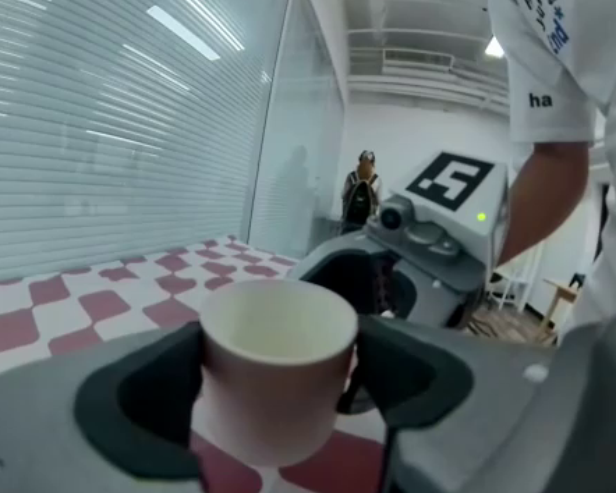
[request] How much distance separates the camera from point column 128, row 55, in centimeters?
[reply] 23.8 centimeters
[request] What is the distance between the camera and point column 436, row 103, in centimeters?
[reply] 254.0 centimeters
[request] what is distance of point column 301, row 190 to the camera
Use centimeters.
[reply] 151.2 centimeters
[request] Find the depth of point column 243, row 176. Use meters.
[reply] 0.788 meters
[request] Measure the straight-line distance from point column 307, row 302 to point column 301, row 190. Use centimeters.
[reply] 147.6 centimeters
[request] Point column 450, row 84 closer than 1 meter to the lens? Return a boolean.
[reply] false
